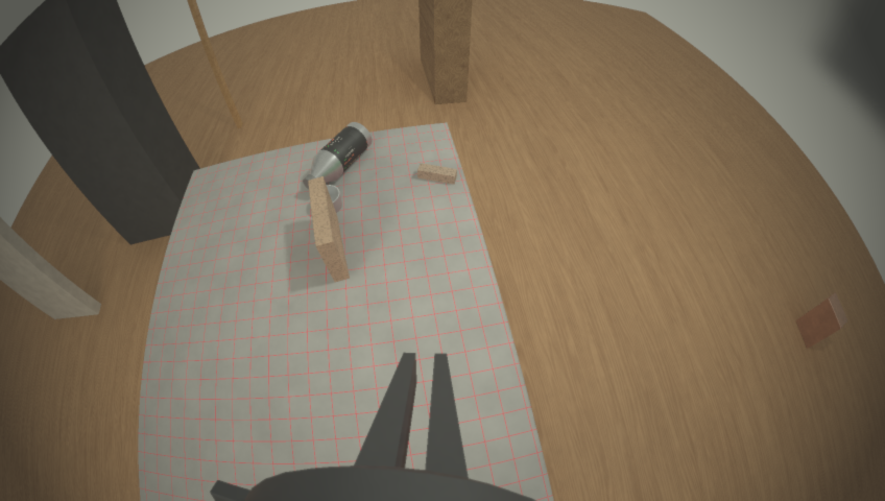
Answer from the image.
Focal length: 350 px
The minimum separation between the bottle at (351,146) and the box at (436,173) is 12cm.
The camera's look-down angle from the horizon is 57°.
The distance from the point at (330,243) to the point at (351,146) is 25cm.
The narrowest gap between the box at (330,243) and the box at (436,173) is 16cm.
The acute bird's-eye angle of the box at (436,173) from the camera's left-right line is 14°.
